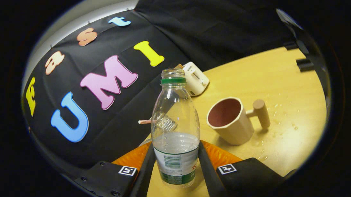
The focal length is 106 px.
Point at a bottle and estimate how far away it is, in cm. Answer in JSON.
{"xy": [175, 124], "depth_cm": 10.5}
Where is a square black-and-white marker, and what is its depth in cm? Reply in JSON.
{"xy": [126, 170], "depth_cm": 6.0}
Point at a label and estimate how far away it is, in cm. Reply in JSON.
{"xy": [176, 167], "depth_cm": 10.1}
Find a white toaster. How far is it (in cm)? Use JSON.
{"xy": [195, 78], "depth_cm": 47.8}
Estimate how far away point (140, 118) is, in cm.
62.9
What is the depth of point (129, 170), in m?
0.061
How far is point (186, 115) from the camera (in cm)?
10.9
